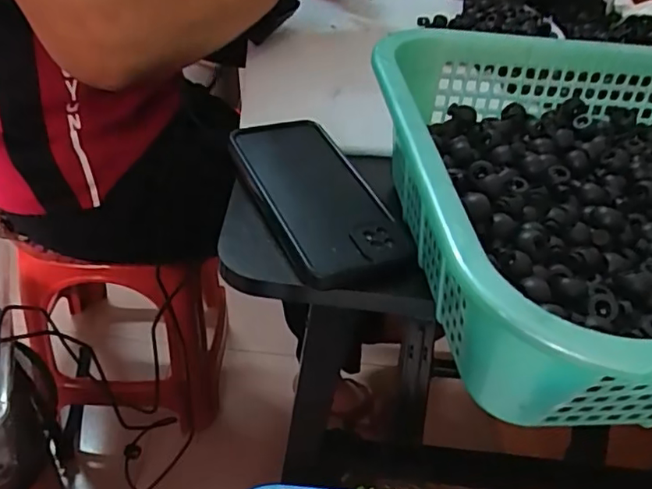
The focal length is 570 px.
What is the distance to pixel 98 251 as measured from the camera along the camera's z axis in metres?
0.765

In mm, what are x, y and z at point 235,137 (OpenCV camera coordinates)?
(-70, -82, 436)

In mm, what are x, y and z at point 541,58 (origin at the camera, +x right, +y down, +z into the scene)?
(160, -138, 436)

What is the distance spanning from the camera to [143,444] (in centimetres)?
95.8

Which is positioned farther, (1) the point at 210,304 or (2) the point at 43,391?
(1) the point at 210,304

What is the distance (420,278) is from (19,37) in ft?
1.605

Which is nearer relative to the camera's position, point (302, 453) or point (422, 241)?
point (422, 241)

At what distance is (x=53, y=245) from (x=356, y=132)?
44.3cm

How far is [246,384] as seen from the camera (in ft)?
4.072

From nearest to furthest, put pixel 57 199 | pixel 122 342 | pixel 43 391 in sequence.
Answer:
pixel 57 199 < pixel 43 391 < pixel 122 342

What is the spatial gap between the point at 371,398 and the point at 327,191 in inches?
33.25

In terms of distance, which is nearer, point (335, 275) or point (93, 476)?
point (335, 275)

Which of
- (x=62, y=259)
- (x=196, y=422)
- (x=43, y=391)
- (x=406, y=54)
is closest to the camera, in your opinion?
(x=406, y=54)

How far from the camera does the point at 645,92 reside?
0.465 m

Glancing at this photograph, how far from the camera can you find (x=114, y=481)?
96.9 centimetres

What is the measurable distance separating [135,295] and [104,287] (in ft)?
0.265

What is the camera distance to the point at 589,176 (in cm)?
39.9

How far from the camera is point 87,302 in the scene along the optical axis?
4.245 ft

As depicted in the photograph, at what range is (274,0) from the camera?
563 millimetres

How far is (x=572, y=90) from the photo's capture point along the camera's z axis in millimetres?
454

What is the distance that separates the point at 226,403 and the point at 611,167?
3.332ft

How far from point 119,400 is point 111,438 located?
7.5cm

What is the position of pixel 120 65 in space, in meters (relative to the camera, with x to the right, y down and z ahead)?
(-0.164, -0.142, 0.451)
